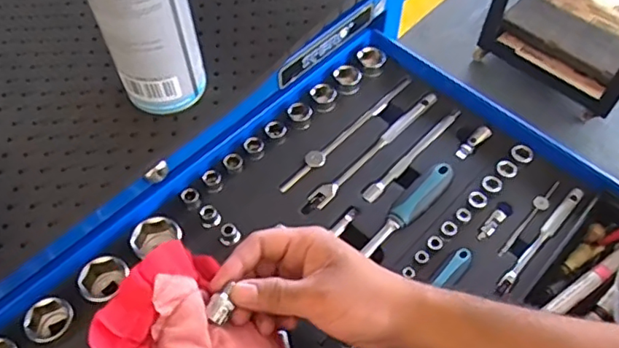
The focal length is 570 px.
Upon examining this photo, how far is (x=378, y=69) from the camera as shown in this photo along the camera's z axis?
613mm

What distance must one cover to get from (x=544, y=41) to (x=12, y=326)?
1763 mm

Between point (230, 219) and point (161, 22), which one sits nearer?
point (161, 22)

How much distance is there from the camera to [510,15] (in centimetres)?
185.7

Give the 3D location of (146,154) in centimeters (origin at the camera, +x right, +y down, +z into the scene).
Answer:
(-12.9, -1.5, 45.4)

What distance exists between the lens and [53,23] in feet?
1.790

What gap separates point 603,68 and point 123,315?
172.6cm

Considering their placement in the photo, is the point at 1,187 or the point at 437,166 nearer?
the point at 1,187

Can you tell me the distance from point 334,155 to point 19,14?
32.8cm

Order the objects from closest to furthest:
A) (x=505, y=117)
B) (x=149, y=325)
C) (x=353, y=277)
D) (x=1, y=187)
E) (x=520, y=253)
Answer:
(x=149, y=325) < (x=353, y=277) < (x=1, y=187) < (x=520, y=253) < (x=505, y=117)

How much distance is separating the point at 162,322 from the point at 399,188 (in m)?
0.264

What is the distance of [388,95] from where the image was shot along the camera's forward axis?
0.602 meters

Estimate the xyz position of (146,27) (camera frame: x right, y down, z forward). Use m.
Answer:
(-0.113, -0.102, 0.404)

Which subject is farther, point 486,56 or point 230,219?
point 486,56

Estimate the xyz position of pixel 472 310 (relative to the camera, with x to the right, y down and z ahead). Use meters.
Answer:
(0.110, 0.092, 0.377)

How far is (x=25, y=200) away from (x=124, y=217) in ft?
0.300

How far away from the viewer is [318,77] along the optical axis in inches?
23.58

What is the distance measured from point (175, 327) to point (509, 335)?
0.213 metres

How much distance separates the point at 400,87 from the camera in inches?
23.85

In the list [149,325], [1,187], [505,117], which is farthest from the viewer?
[505,117]

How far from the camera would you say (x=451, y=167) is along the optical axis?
53.8 cm

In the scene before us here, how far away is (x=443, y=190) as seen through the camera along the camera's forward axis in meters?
0.520

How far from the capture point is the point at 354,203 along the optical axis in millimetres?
521
